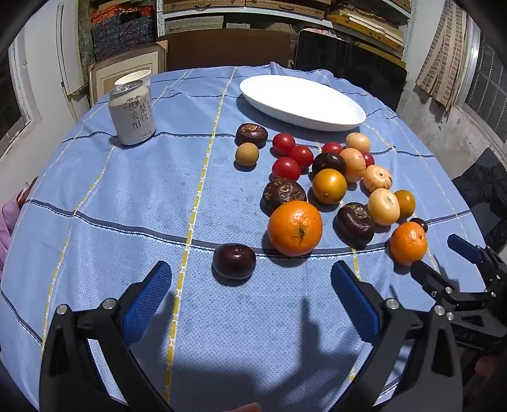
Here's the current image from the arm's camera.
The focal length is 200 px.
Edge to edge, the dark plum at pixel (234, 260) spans 33 mm.
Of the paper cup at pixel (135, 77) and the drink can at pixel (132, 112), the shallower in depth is the drink can.
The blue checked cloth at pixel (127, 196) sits 192 mm from the camera.
